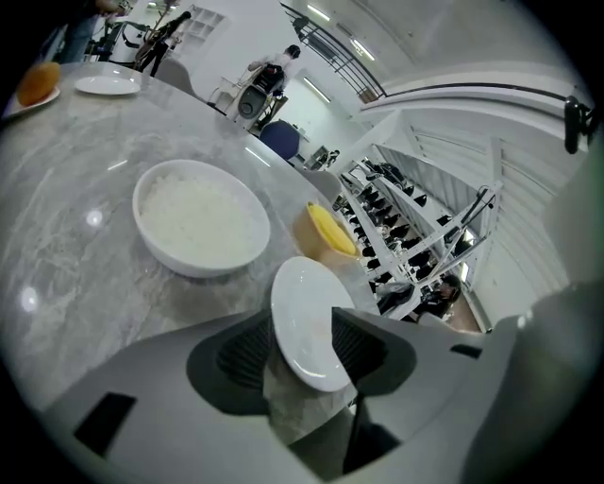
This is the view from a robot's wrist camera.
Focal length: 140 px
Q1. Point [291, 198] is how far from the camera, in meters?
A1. 0.326

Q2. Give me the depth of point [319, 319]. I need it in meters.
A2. 0.157

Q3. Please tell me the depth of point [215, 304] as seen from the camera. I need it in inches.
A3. 3.8

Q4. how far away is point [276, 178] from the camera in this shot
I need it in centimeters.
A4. 33.7

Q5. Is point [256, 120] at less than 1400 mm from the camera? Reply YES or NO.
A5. NO

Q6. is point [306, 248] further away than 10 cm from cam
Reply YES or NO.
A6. YES

